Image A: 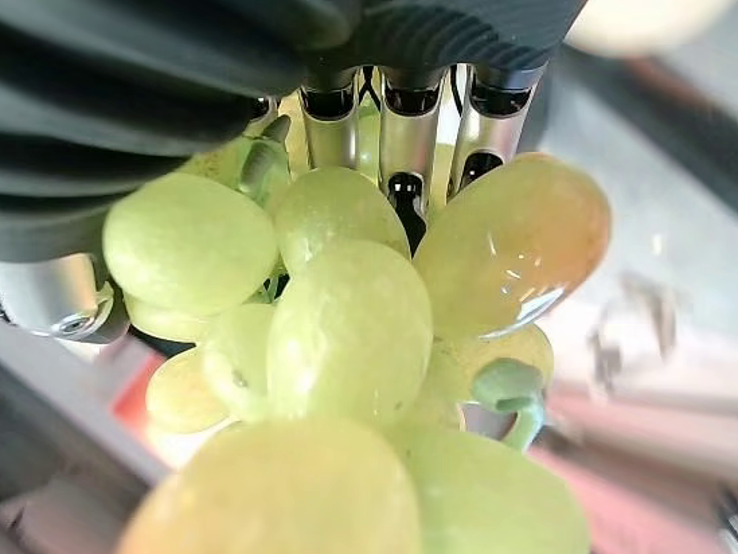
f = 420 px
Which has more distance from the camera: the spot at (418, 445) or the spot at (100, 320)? the spot at (100, 320)
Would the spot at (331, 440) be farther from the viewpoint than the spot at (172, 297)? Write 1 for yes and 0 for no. 0
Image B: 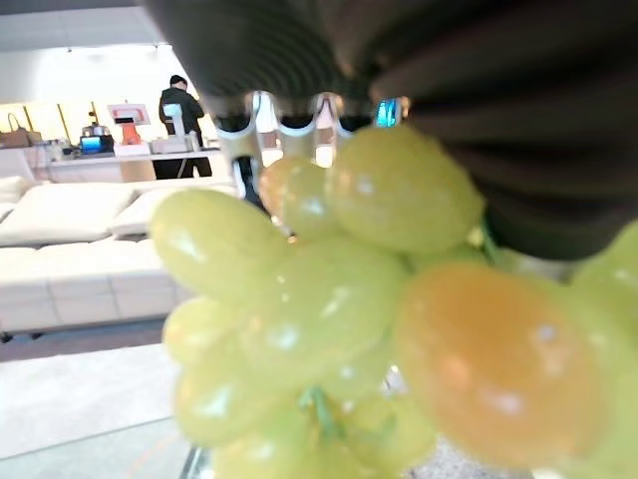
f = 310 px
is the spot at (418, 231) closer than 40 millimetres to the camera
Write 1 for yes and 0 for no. 0
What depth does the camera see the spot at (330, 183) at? 70 millimetres
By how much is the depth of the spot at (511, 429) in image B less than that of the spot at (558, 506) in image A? 26 millimetres
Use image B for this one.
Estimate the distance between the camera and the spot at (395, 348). 67 millimetres
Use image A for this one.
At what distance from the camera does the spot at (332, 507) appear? 57 millimetres
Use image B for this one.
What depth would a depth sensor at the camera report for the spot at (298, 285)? 66 millimetres
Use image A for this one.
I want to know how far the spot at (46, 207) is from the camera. 62 millimetres
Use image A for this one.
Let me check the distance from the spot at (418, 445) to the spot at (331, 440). 18 millimetres
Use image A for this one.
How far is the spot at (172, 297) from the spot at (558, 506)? 83 millimetres
